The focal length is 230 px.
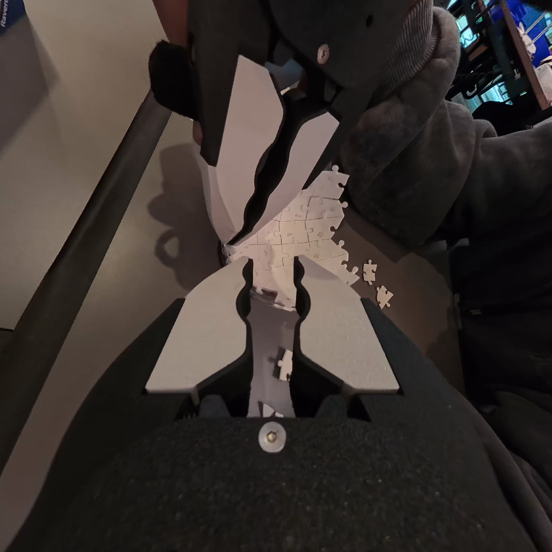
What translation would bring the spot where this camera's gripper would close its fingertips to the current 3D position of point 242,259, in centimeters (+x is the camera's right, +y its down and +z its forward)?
(-1.6, 0.1, -2.2)

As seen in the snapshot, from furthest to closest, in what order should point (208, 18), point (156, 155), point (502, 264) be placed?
point (502, 264) → point (156, 155) → point (208, 18)

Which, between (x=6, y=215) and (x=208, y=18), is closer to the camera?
(x=208, y=18)

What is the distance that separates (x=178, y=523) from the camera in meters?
0.038

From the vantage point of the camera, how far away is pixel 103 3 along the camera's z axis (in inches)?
8.42

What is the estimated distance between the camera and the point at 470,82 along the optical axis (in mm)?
2317

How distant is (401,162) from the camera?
0.924 feet

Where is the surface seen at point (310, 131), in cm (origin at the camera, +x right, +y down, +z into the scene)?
(1.7, -7.3, 11.7)

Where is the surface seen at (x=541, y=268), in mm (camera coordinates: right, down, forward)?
(396, -10, 345)

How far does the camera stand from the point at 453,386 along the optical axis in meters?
0.399

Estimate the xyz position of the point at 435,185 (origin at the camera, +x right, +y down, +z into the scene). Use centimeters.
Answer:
(20.3, -11.6, 29.5)

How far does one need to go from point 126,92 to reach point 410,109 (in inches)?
9.95

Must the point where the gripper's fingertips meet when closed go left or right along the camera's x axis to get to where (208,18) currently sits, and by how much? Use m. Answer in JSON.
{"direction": "left", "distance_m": 0.020}

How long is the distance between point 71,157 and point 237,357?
20.7 centimetres

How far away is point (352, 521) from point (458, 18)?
3.868m

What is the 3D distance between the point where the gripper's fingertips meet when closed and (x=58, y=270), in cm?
14.3

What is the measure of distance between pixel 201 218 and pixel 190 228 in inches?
0.61

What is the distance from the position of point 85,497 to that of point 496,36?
3.128m

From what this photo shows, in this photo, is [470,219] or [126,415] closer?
[126,415]

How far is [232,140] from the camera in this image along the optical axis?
0.331 ft

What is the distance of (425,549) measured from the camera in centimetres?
3.6

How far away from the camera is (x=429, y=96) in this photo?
19.6 cm

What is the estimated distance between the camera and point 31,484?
0.126 meters

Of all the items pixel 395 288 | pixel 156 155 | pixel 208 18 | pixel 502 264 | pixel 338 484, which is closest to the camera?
pixel 338 484

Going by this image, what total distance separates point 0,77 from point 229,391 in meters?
0.263

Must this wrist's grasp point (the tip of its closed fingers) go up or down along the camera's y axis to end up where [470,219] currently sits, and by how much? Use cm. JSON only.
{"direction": "up", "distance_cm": 8.2}

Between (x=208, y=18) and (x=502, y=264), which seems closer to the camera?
(x=208, y=18)
